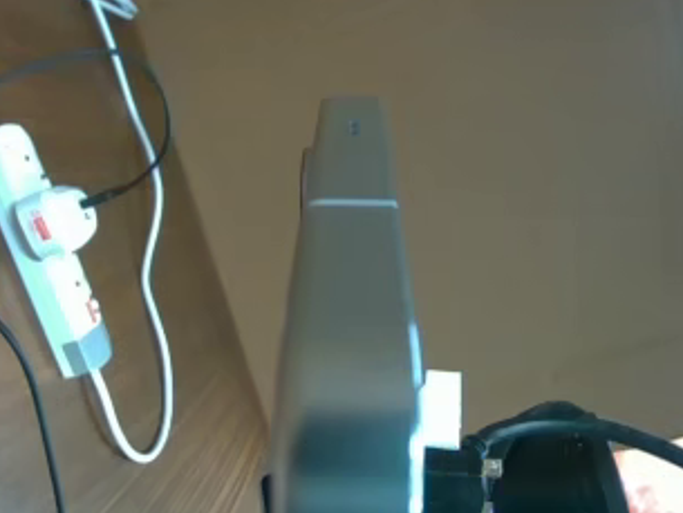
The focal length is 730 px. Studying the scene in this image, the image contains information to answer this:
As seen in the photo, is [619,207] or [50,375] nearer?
[50,375]

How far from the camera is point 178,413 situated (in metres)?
0.764

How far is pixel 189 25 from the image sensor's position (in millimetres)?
954

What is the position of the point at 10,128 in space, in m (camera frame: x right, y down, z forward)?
(-0.256, -0.098, 0.569)

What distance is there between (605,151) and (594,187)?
4.5cm

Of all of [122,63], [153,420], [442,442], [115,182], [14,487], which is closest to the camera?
[442,442]

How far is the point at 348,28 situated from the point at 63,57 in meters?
0.349

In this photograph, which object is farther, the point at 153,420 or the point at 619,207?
the point at 619,207

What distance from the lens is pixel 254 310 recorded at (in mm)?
1004

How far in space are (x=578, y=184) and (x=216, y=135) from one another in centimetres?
46.8

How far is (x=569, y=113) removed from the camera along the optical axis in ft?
2.928

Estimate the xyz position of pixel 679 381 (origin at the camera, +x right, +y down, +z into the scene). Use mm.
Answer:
(441, 164, 932)

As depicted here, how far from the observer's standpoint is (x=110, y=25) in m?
0.874

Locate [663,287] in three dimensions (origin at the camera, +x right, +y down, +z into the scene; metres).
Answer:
(0.407, 0.040, 0.912)

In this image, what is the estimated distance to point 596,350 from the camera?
938 millimetres

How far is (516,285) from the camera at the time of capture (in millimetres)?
937

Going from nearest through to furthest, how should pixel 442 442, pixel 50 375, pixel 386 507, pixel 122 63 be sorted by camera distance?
pixel 386 507 → pixel 442 442 → pixel 50 375 → pixel 122 63

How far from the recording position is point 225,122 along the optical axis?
3.169 ft

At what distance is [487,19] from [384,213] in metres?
0.870

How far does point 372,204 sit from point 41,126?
2.120 feet

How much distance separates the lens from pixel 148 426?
2.269 feet

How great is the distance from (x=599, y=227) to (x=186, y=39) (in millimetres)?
576
